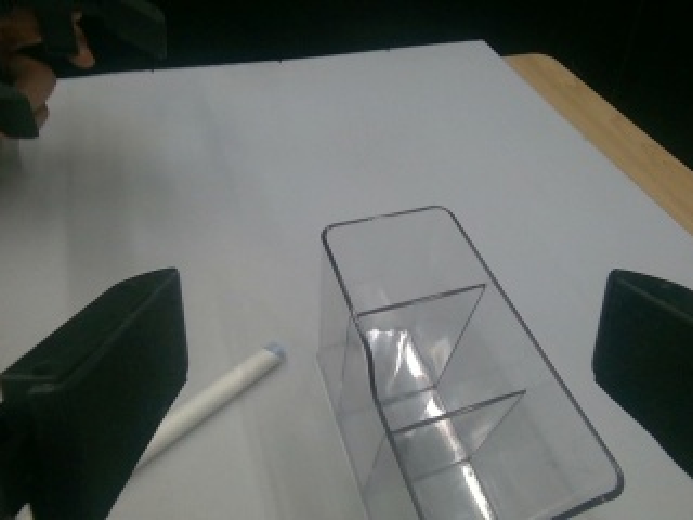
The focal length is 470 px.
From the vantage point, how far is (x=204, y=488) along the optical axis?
0.22 metres

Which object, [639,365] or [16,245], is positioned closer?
[639,365]

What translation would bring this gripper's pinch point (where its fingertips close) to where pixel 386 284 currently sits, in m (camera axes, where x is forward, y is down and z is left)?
(0.120, 0.006, -0.013)

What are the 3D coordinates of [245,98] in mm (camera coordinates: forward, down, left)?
(442, -152, 95)

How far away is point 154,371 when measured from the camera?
0.08 meters

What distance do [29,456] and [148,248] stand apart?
0.28 m

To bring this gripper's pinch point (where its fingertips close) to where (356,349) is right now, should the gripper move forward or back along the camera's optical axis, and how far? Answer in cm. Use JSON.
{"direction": "forward", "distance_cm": 6.4}

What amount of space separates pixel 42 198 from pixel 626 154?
51.7 cm

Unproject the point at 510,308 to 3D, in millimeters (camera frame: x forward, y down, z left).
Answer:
(184, 19, -63)

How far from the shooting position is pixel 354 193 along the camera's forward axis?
1.215 ft

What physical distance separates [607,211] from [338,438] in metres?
0.29

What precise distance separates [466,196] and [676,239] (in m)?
0.16

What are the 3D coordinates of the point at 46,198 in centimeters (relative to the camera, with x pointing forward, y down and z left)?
(33.5, -4.5, 21.7)

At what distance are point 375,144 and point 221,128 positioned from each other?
0.14m

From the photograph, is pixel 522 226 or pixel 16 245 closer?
pixel 16 245

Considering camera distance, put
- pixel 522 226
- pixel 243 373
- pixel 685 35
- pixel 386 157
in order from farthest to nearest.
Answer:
pixel 685 35, pixel 386 157, pixel 522 226, pixel 243 373

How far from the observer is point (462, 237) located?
0.20m

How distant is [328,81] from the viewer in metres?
0.48

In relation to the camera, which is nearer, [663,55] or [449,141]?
[449,141]

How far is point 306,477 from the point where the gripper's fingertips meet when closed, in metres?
0.16

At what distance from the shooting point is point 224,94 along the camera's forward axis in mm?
443

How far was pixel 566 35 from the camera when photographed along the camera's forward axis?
4.177 feet

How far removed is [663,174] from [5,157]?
0.57 metres

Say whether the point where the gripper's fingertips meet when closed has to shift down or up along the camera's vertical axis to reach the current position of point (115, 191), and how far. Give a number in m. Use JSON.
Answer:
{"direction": "up", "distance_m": 0.057}

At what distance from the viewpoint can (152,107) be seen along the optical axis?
1.373ft

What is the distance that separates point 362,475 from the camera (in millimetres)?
214

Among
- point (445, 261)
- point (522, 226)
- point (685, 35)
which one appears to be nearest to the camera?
point (445, 261)
